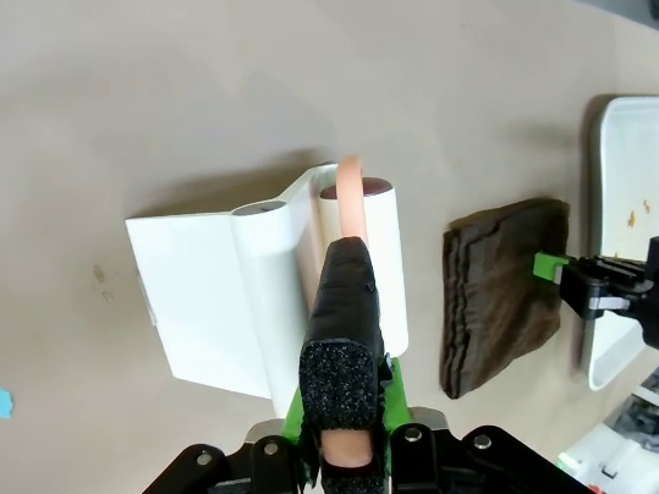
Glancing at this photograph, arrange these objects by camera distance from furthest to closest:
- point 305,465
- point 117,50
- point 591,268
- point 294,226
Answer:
point 591,268 → point 117,50 → point 294,226 → point 305,465

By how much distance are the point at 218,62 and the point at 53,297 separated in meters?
0.165

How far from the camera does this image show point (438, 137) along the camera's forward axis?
31.6 centimetres

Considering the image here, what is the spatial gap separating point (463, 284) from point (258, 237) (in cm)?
22.0

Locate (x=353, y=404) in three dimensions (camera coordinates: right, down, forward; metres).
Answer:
(0.006, 0.040, 0.107)

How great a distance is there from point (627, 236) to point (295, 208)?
1.692 feet

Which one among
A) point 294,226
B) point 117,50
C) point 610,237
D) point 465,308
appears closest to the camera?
point 294,226

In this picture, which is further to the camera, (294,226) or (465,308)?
(465,308)

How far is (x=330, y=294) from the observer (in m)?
0.129

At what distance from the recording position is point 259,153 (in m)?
0.258

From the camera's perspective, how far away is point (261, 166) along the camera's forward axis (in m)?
0.260

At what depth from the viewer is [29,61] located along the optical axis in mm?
185

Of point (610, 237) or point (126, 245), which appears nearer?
point (126, 245)

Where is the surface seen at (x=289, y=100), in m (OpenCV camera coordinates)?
(-0.024, -0.090, 0.259)

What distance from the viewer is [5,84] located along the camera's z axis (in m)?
0.181

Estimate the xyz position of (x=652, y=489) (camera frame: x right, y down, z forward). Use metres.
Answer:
(0.617, 0.440, 0.579)

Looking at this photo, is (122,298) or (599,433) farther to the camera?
(599,433)

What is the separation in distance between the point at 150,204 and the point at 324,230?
0.333 ft

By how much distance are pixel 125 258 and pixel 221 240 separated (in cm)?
7.6

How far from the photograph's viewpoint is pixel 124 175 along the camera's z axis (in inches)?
8.83

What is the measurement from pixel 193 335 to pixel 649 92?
0.637 m

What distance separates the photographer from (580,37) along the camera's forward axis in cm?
38.1

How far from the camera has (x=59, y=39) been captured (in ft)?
0.624
